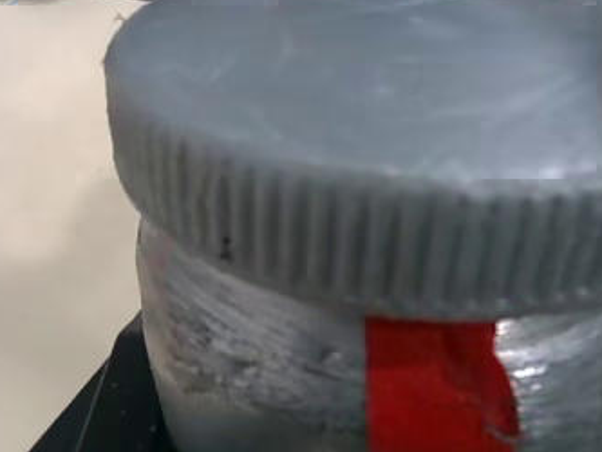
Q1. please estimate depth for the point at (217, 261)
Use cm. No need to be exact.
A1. It's about 5 centimetres away.

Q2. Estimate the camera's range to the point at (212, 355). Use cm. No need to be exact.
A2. Approximately 6 centimetres.

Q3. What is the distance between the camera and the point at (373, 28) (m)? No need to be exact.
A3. About 0.06 metres.

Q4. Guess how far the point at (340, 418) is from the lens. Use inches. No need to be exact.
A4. 2 inches or so.

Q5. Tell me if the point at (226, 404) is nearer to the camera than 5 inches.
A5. Yes.

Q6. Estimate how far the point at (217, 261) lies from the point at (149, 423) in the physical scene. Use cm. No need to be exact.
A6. That's roughly 2 centimetres.

